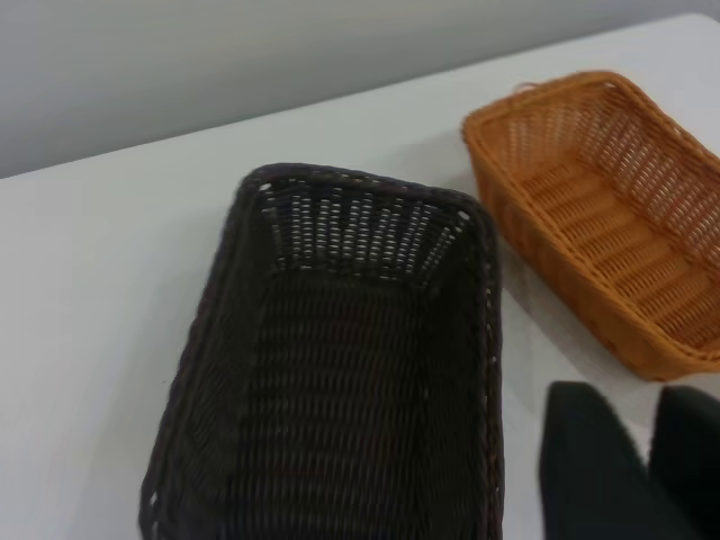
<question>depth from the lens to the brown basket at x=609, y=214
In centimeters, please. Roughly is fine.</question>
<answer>Approximately 69 cm.</answer>
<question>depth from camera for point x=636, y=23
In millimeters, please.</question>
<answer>Approximately 1051 mm.</answer>
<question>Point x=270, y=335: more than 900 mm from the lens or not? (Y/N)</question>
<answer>N.</answer>
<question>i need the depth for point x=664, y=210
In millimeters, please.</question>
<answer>Approximately 675 mm.</answer>
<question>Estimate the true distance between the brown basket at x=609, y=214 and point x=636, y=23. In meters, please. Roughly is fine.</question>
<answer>Approximately 0.51 m.</answer>
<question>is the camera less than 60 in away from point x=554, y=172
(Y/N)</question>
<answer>Y.</answer>
